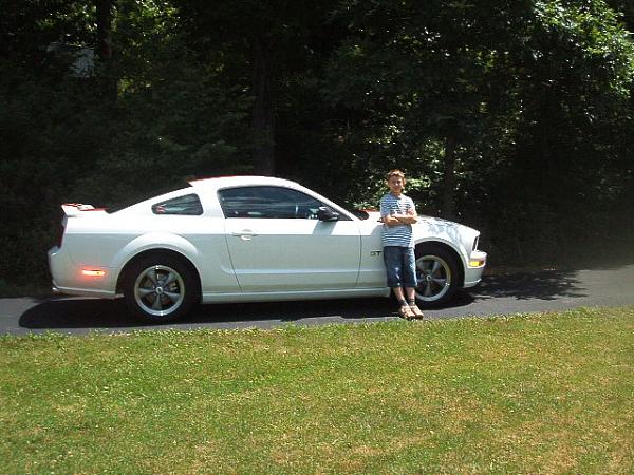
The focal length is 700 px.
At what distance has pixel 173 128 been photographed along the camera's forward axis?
10.1 metres

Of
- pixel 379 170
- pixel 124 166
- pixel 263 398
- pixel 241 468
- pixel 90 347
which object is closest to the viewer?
pixel 241 468

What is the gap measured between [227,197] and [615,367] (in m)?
4.02

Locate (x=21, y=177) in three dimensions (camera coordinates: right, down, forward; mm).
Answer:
(-4309, -871, 10148)

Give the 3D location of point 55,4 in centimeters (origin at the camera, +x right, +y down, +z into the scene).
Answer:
(-523, -466, 1390)

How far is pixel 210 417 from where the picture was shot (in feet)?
14.7

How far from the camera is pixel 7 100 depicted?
1052 cm

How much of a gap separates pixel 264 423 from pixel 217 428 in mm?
299

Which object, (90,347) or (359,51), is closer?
(90,347)

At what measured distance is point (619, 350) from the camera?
5922 mm

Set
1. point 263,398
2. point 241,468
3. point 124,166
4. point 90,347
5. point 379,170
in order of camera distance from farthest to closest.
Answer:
point 379,170, point 124,166, point 90,347, point 263,398, point 241,468

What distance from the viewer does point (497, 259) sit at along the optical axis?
11125 mm

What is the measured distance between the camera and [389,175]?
7668 mm

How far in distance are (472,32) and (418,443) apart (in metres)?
7.16

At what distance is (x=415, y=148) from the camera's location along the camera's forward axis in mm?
11195

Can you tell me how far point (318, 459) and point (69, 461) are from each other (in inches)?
54.5

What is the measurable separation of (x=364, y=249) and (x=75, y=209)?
3.05m

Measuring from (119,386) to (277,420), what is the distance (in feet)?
4.26

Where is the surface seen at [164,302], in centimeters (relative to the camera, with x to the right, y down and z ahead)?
(-155, 66, 705)

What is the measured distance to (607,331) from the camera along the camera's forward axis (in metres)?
6.52

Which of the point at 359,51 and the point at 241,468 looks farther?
the point at 359,51

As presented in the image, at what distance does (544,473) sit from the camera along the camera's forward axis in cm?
379

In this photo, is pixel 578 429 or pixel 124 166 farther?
pixel 124 166
